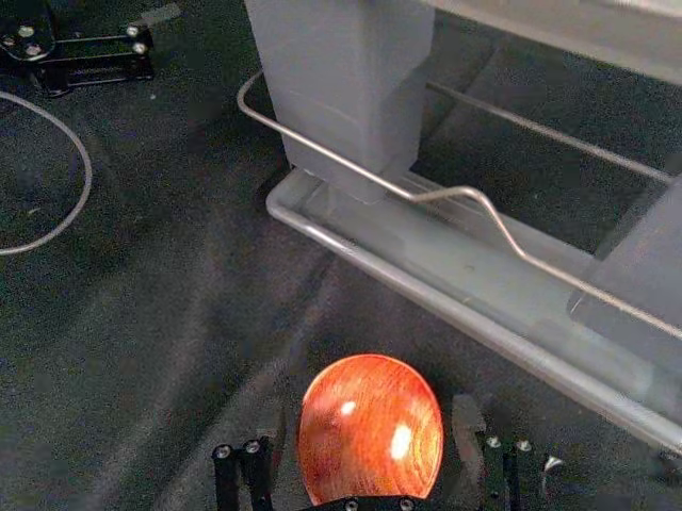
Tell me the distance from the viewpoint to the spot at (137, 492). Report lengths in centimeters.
About 18.8 centimeters from the camera.
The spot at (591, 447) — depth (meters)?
Around 0.185 meters.
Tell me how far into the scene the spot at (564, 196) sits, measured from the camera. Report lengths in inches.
The spot at (564, 196) sits about 10.1 inches away.
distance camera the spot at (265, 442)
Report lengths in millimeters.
Close to 137 millimeters.
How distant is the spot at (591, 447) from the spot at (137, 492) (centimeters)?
~20.5 centimeters
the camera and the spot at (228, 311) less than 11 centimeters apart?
No.
